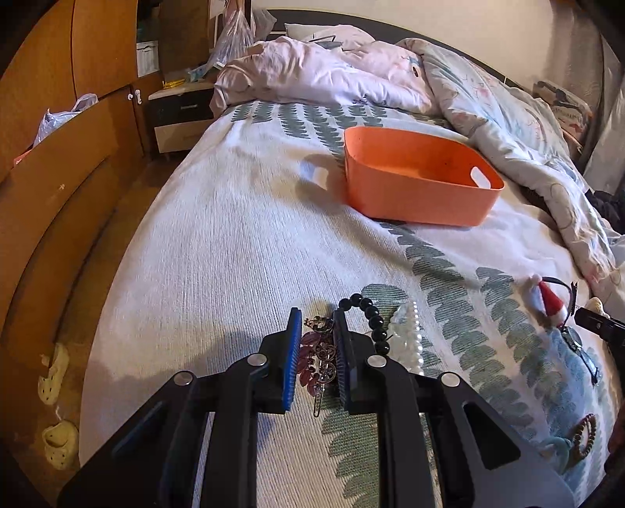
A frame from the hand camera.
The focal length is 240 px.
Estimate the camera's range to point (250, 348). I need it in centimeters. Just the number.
14.8

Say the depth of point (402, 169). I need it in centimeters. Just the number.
33.8

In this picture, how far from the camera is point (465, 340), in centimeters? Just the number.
17.2

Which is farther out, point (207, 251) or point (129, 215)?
point (129, 215)

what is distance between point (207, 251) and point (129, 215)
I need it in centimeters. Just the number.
98.9

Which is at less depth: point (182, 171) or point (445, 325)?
point (445, 325)

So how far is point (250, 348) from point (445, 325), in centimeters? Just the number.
16.3

